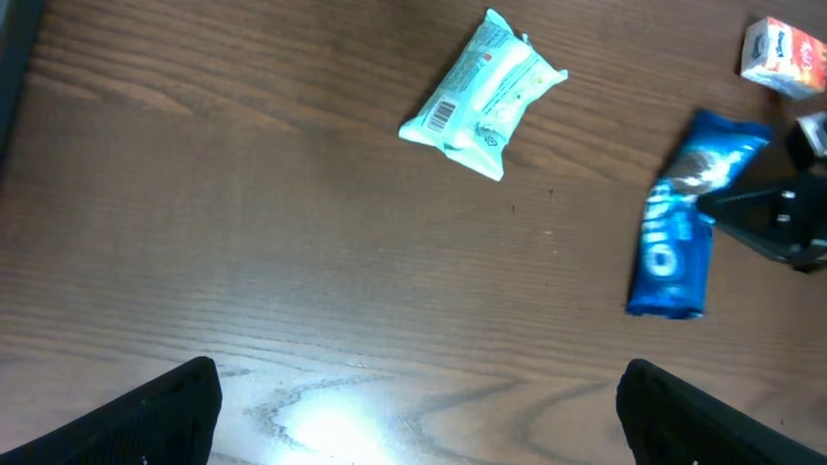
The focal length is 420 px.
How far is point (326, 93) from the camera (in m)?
0.324
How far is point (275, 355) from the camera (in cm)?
31.4
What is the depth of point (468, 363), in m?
0.346
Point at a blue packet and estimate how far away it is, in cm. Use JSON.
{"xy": [725, 142], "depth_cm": 37.7}
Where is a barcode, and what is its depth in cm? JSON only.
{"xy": [437, 122], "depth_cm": 31.0}
